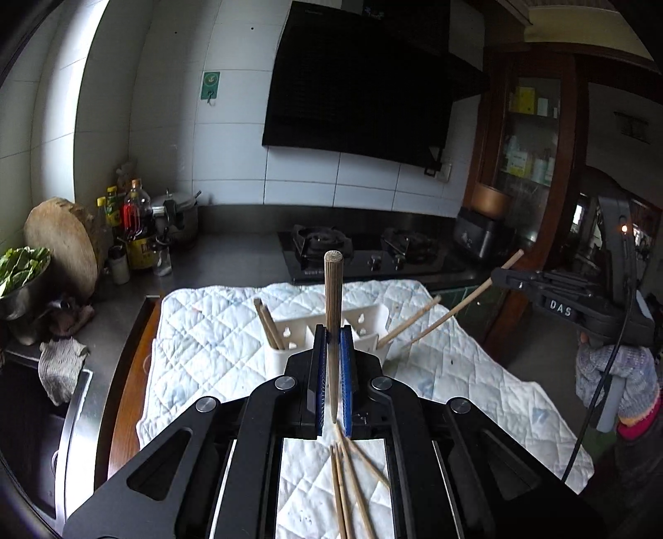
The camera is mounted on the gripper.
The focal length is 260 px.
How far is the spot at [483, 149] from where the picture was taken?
roughly 121.8 centimeters
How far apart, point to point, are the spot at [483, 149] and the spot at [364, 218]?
roughly 87.4 centimeters
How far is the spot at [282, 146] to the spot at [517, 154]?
roughly 125.9 centimeters
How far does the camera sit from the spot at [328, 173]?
roughly 111.5 centimeters
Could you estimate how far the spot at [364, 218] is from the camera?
roughly 125.3 centimeters
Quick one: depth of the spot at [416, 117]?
roughly 101.7 centimeters
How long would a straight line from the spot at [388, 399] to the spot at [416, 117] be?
roughly 126.5 centimeters
